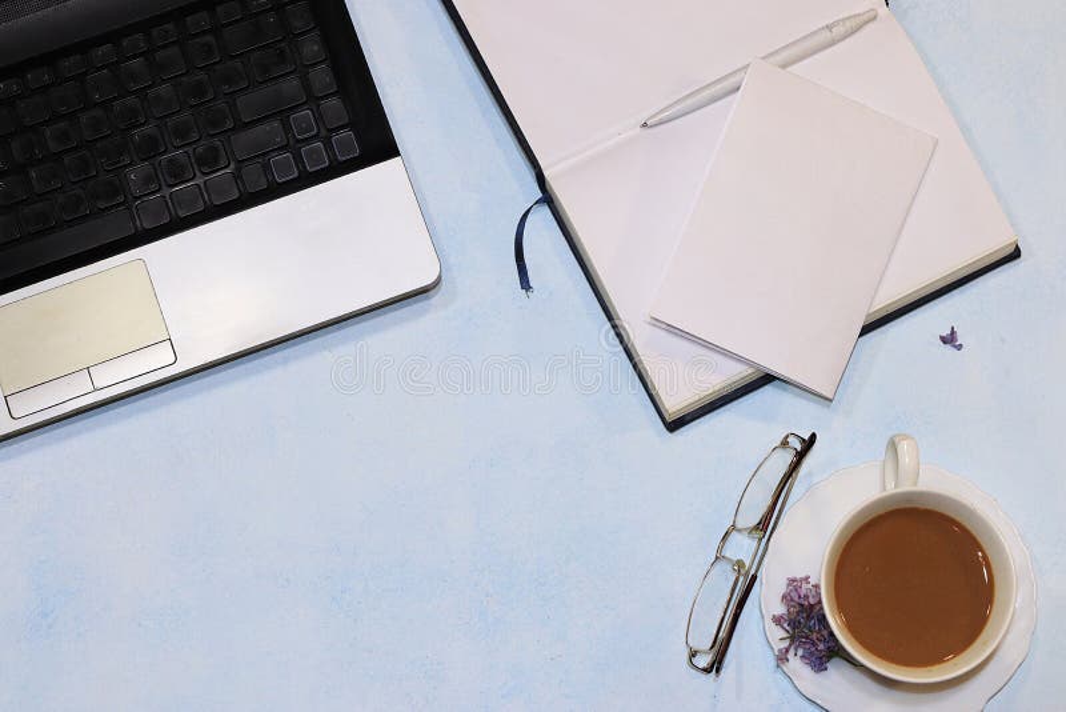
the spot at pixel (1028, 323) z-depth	92.4 cm
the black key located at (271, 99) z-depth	91.3 cm
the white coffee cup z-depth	84.7 cm
